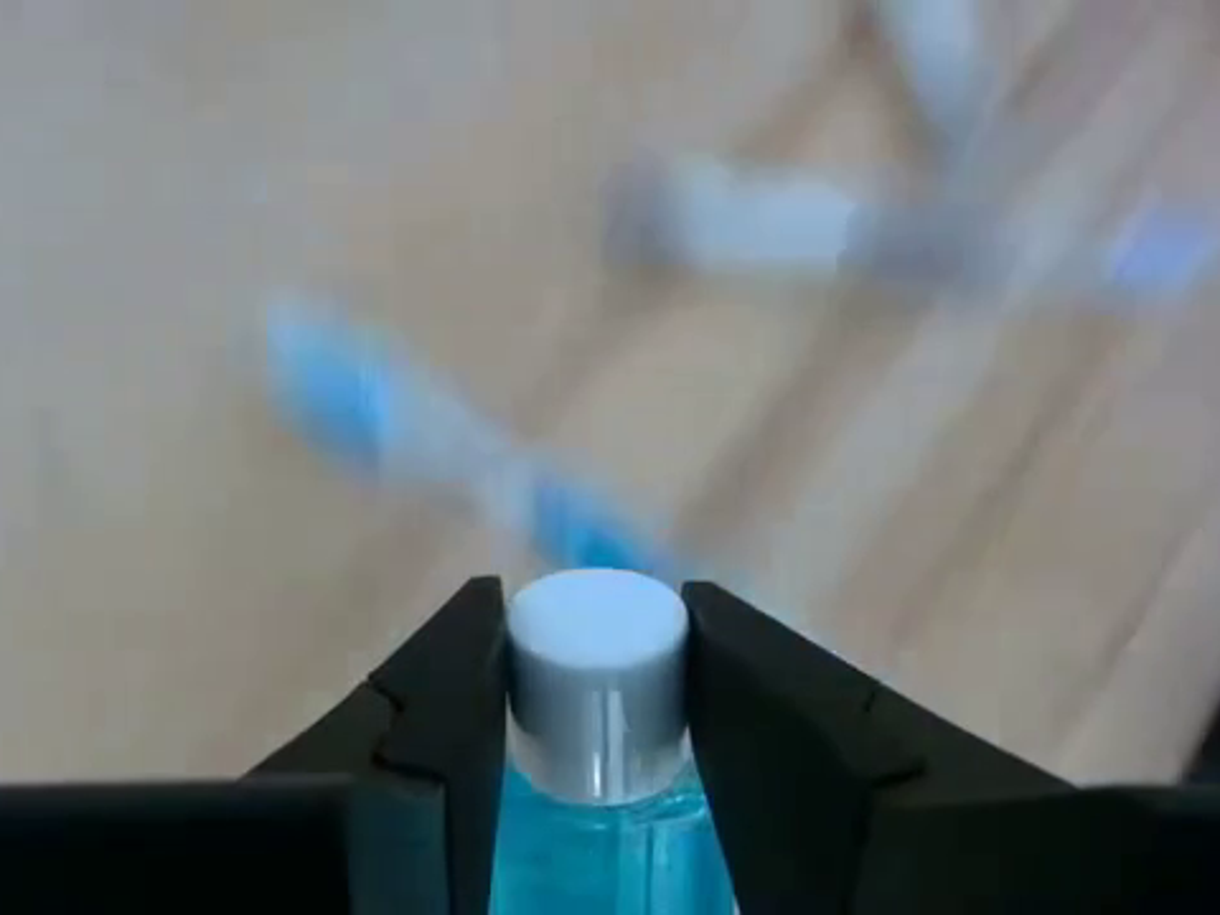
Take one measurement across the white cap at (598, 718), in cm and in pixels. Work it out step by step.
True span: about 2.7 cm
Edge pixels: (598, 570), (598, 804)
Span in pixels = 804 - 570 = 234 px
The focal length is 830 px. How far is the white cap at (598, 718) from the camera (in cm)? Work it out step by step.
Depth = focal length * true span / span in pixels = 830 * 2.7 / 234 = 9.6 cm
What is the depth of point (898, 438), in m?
0.218
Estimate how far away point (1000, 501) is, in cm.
22.9
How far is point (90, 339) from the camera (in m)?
0.158
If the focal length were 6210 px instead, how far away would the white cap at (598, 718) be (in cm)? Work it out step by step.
Depth = focal length * true span / span in pixels = 6210 * 2.7 / 234 = 71.7 cm
